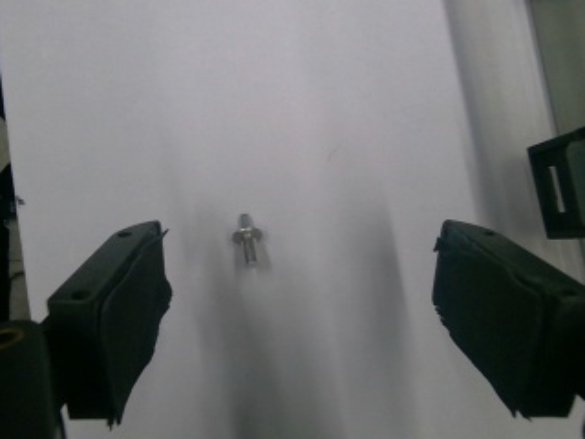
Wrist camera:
In the actual world, the point at (417, 96) is how far from the point at (320, 96), in m? Format: JSON Answer: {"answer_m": 0.029}
How far is the point at (19, 46) from the point at (278, 368), in m? Format: JSON Answer: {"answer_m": 0.133}
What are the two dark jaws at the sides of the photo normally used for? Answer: They are normally used for gripping and picking up objects.
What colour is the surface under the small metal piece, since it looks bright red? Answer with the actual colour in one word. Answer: White
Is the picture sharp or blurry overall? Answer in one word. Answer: Blurry
How far apart are the point at (286, 364) and the point at (410, 236) in real space, point to point, in m? Format: JSON Answer: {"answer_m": 0.054}
I'm wondering how far the point at (256, 22) is from the tiny metal screw at (247, 244). Give it in m. Format: JSON Answer: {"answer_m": 0.070}
